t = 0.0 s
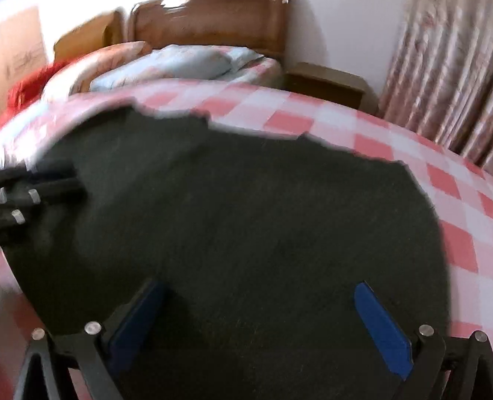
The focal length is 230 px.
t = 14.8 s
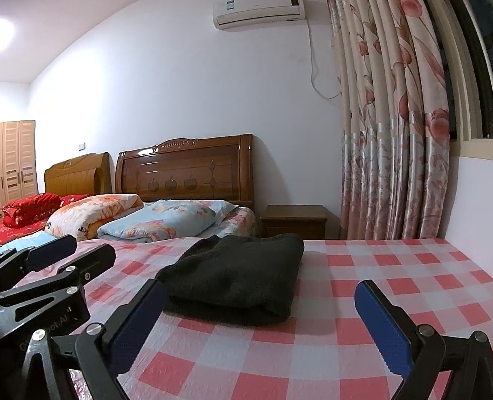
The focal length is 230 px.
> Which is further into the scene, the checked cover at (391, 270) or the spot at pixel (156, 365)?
the checked cover at (391, 270)
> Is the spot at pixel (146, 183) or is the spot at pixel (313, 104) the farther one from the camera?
the spot at pixel (146, 183)
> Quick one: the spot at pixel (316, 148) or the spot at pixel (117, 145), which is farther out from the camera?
the spot at pixel (117, 145)
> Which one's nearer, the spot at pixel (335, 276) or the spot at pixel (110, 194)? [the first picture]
the spot at pixel (335, 276)
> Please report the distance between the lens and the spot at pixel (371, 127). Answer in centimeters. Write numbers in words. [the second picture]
ninety-five centimetres
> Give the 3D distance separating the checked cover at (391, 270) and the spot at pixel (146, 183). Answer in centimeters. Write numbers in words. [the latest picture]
two hundred nineteen centimetres
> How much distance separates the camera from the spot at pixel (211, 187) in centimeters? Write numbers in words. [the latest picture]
one hundred ninety-six centimetres
